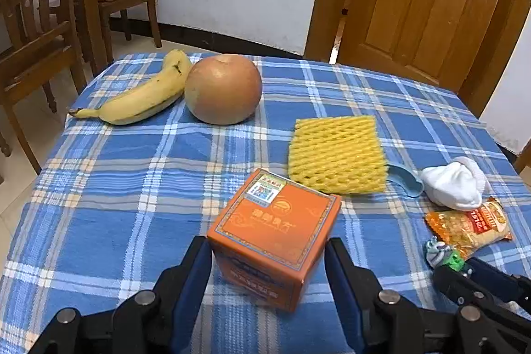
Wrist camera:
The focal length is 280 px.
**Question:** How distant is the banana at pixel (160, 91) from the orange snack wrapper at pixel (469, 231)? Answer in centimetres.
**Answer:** ~30.3 cm

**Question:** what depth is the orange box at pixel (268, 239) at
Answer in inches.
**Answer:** Close to 4.3 in.

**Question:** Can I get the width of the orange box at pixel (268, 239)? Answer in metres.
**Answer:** That'd be about 0.045 m.

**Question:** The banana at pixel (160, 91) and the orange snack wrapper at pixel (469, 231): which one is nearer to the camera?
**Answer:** Closer: the orange snack wrapper

